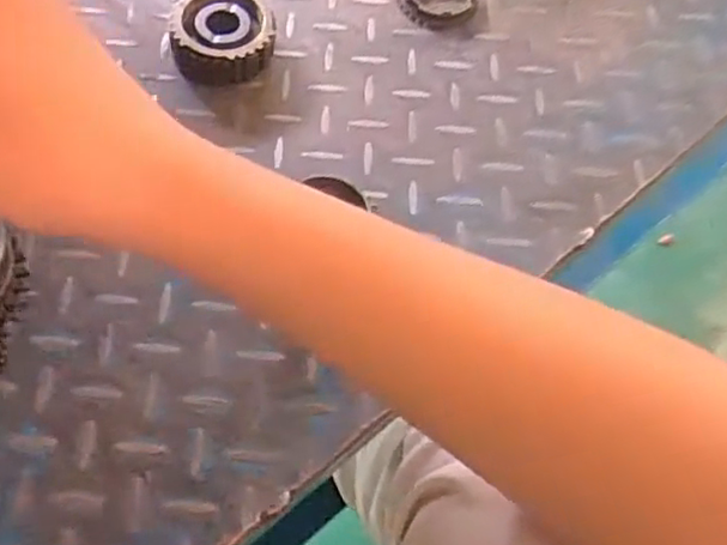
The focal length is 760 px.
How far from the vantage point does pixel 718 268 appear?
51.62 inches

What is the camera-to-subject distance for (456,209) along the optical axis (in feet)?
1.566

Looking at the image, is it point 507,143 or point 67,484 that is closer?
point 67,484

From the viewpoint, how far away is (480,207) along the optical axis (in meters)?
0.478

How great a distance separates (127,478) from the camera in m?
0.363

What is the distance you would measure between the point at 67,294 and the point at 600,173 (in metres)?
0.327

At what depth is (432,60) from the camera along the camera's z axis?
1.749ft

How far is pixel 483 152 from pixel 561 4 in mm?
145

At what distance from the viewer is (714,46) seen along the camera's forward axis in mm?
580

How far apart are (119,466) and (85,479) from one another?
0.017 metres

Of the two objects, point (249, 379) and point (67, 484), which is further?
point (249, 379)

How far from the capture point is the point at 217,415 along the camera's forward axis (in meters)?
0.385

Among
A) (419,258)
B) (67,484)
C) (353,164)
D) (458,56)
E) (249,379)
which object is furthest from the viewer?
(458,56)

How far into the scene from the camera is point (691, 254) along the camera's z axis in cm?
130.7

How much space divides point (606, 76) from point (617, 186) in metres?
0.090

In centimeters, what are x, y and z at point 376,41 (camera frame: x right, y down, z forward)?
(0.6, -15.6, 53.3)

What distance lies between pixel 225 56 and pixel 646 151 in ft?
0.877

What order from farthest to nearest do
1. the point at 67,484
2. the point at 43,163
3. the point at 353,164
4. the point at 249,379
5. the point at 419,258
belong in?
the point at 353,164
the point at 249,379
the point at 67,484
the point at 419,258
the point at 43,163

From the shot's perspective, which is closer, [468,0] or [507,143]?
[507,143]

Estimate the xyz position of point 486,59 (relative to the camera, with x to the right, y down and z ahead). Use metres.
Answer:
(0.079, -0.142, 0.541)

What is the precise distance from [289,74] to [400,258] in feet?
0.931

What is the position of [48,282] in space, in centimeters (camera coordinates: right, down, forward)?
(-17.6, 0.5, 40.5)

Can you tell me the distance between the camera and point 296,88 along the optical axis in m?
0.505
